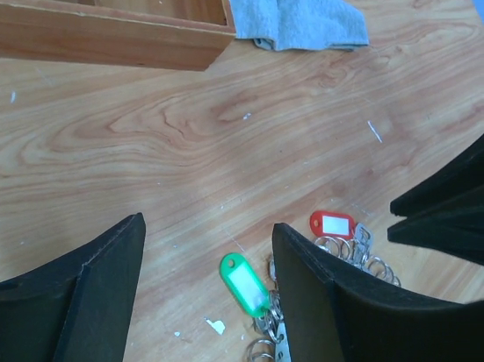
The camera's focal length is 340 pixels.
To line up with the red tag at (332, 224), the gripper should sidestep right.
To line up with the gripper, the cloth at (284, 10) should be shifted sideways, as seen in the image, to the left.
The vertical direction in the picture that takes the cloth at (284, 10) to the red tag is down.
